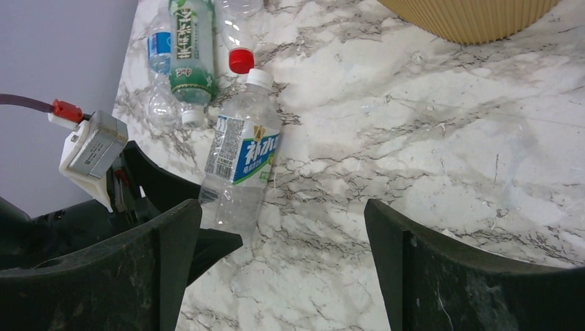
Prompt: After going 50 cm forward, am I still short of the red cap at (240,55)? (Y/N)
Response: N

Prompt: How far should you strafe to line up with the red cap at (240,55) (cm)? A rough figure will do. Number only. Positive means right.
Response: -6

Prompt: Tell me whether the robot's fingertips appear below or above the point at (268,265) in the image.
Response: above

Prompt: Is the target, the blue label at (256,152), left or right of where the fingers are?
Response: left

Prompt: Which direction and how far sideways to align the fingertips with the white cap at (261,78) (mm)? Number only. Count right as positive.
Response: -30

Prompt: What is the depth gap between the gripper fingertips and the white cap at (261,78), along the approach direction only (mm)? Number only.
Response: 220

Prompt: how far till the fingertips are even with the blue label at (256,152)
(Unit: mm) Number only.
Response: 145

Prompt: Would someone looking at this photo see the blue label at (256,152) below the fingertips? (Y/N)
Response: N

